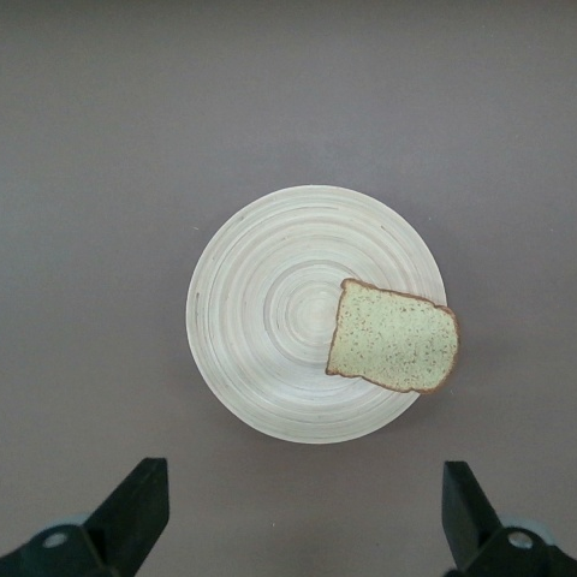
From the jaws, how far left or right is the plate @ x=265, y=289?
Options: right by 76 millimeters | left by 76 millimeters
left by 76 millimeters
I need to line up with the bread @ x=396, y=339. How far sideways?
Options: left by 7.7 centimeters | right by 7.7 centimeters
right by 7.7 centimeters
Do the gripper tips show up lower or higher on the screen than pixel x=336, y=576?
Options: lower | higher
higher
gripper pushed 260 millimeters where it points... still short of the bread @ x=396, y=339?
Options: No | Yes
Yes
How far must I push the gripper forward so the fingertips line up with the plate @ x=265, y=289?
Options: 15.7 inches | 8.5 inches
15.7 inches
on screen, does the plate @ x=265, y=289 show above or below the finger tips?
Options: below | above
above
